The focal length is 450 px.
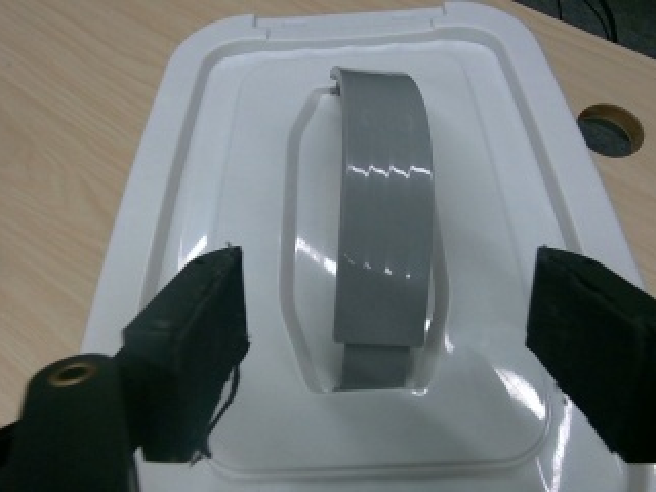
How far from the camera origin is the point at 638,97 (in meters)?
0.338

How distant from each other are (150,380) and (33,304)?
30.9 cm

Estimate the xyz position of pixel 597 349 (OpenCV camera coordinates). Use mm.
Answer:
(46, 18, 74)

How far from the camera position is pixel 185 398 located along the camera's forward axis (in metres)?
0.070

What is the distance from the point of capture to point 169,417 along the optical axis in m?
0.069

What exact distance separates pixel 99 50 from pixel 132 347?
425mm

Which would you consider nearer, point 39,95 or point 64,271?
point 64,271

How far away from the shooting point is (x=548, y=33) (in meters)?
0.370

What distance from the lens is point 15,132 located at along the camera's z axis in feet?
1.247

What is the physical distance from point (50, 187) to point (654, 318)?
15.65 inches

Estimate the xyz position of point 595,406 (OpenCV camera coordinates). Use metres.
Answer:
(0.046, 0.028, 0.075)

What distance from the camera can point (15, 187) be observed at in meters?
0.359

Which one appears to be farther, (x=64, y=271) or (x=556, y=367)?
(x=64, y=271)

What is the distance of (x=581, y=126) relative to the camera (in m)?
0.340

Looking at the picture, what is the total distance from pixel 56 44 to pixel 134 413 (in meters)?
0.456

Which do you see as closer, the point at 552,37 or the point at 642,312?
the point at 642,312

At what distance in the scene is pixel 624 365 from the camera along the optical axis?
0.222 ft
